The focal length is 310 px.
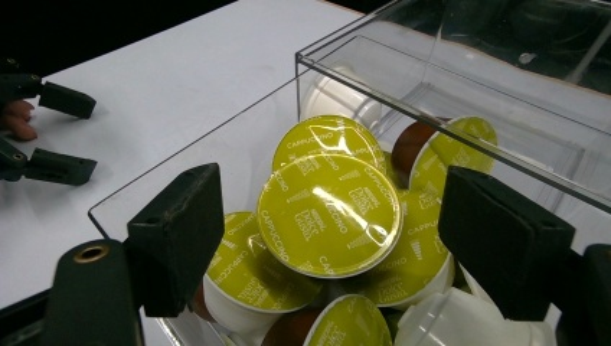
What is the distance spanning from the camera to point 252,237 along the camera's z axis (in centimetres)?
13.4

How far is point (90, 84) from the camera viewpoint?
34.5cm

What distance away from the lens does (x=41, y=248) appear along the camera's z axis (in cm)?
21.6

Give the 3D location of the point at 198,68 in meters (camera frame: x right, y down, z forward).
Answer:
(-0.123, -0.123, 0.363)

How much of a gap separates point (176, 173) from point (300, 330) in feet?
0.269

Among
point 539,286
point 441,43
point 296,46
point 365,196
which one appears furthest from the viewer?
point 296,46

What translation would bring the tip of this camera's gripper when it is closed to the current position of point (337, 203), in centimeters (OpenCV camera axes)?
(0.3, 0.3, 0.1)

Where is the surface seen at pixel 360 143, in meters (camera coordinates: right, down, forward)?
(0.026, -0.014, 0.145)

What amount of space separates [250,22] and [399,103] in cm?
36.9

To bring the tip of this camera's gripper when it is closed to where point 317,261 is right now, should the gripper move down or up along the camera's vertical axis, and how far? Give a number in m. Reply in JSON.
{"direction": "down", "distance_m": 0.020}

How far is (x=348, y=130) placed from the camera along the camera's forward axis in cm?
14.7

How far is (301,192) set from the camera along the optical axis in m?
0.118

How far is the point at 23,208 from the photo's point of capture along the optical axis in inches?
9.35

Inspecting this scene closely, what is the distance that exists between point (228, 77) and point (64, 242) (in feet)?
0.729

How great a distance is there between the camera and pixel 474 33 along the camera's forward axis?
0.877ft

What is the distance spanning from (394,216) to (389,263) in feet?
0.072

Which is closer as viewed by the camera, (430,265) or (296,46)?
(430,265)

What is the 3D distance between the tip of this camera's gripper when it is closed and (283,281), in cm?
3.7

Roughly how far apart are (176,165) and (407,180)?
0.345ft

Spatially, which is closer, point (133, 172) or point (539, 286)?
point (539, 286)

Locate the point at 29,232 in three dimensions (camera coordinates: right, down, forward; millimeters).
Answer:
(-198, 42, 224)

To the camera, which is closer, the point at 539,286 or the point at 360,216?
the point at 539,286

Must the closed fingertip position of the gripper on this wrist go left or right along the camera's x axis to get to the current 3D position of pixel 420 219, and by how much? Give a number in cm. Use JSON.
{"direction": "right", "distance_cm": 3.8}

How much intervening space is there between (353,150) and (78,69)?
380 mm

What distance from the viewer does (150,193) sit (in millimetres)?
129

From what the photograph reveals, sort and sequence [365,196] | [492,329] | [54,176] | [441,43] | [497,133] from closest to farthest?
[492,329], [365,196], [497,133], [54,176], [441,43]

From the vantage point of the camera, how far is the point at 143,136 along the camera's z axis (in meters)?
0.291
